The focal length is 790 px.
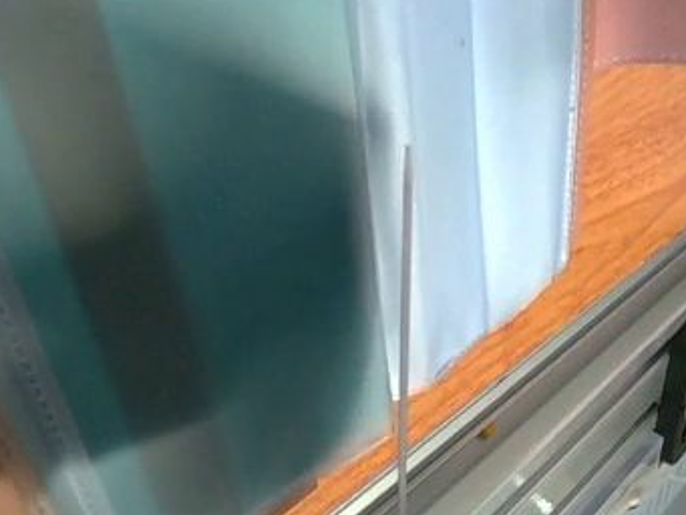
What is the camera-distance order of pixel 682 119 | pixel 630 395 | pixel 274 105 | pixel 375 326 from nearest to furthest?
1. pixel 274 105
2. pixel 375 326
3. pixel 682 119
4. pixel 630 395

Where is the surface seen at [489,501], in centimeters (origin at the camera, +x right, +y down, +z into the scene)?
(4.3, 7.1, 22.3)

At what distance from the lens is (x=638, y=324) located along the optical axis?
0.293m

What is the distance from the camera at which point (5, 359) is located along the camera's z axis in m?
0.092

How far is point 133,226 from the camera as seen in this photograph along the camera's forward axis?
0.098 m

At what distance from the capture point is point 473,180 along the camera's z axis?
14.8cm

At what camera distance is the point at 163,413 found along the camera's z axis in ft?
0.365

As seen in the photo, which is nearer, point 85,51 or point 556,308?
point 85,51

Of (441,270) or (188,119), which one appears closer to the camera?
(188,119)

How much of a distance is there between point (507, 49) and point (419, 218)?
35 mm

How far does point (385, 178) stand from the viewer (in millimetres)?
130

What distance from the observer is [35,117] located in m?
0.086

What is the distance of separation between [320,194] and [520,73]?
0.053 meters

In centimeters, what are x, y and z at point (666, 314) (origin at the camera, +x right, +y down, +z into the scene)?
(12.6, 2.2, 29.7)

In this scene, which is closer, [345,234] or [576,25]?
[345,234]

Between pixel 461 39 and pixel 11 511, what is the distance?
9.9 centimetres

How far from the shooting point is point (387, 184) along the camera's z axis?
0.428 ft

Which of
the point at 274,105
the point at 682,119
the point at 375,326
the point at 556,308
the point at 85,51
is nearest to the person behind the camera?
the point at 85,51

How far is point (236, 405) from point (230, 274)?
0.022 metres

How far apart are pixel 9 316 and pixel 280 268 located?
40mm

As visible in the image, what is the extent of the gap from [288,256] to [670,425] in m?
0.259

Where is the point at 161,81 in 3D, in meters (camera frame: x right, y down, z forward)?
(-0.021, -0.020, 0.095)

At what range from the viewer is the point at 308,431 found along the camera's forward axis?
13.5cm
